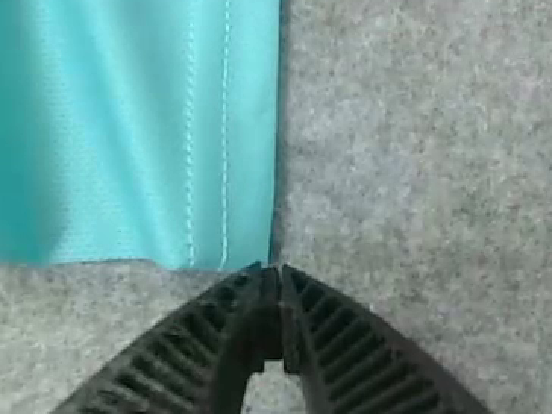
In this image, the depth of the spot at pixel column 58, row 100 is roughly 168 millimetres.
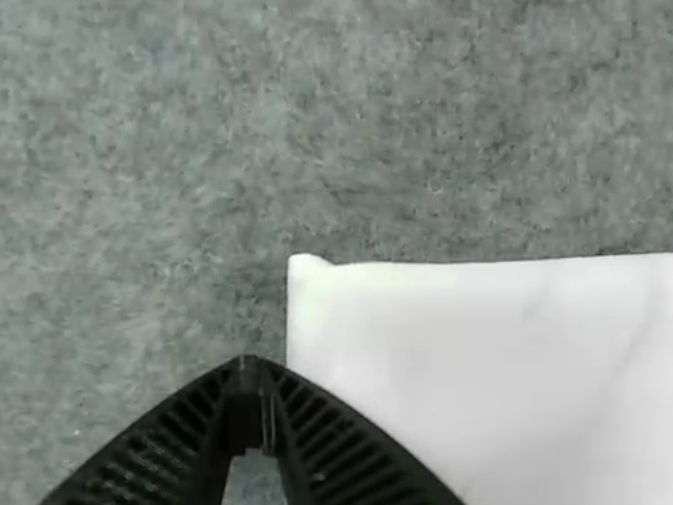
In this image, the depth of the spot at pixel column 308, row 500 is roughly 90 millimetres.
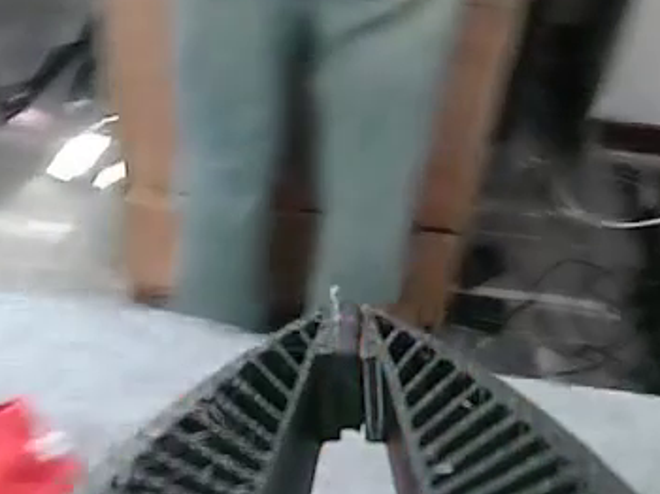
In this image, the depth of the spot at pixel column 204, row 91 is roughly 833 millimetres.
